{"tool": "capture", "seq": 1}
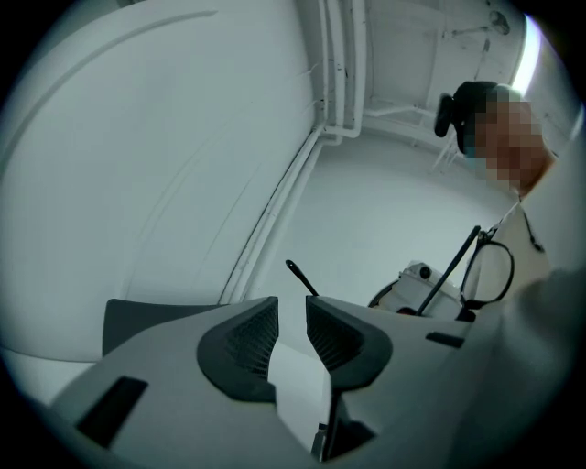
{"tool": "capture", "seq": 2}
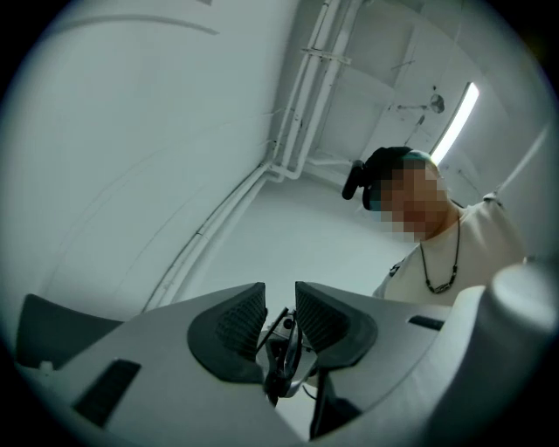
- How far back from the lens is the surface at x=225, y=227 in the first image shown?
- 618 mm.
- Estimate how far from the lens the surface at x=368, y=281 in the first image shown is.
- 833 mm.
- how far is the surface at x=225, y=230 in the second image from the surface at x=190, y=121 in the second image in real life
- 800 mm.
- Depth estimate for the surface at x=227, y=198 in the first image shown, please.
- 582 mm.
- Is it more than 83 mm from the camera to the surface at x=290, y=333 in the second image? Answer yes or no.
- Yes.
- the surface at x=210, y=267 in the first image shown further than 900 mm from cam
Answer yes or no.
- No.
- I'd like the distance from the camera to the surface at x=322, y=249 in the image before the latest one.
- 973 mm.
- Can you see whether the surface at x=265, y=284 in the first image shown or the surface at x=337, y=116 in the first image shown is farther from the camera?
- The surface at x=337, y=116 in the first image shown.
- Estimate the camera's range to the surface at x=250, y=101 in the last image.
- 733 mm.
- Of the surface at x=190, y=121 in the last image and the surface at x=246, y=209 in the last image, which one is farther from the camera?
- The surface at x=246, y=209 in the last image.
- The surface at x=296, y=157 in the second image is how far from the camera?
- 1565 mm.
